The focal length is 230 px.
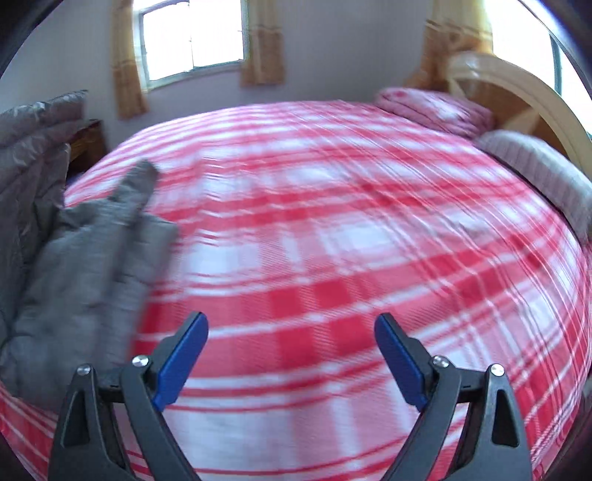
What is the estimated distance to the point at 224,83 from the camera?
54.27 inches

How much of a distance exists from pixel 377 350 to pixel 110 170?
70.2cm

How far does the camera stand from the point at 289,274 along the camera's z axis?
0.18 metres

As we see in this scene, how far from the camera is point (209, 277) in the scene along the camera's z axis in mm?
179

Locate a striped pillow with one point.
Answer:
(537,167)

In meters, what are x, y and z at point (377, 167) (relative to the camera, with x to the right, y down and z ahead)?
(0.143, -0.137, 0.325)

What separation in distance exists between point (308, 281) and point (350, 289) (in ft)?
0.10

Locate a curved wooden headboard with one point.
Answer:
(525, 96)

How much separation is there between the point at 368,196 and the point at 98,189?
54.5cm

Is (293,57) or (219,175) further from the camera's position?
(293,57)

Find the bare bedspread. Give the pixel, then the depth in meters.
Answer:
(333, 222), 0.222 meters

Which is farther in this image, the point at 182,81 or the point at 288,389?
the point at 182,81

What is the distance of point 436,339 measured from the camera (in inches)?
4.91

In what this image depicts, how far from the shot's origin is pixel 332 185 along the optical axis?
0.28 meters

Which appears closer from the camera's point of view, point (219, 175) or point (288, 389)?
point (288, 389)

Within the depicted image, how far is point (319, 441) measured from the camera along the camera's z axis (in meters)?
0.09

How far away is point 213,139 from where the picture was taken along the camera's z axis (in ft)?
1.60

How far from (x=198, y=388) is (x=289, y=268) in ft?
0.37

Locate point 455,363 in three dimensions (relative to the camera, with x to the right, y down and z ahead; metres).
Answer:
(0.113, 0.075, 0.108)

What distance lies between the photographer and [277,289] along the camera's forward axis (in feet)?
0.55

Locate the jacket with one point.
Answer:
(85, 266)
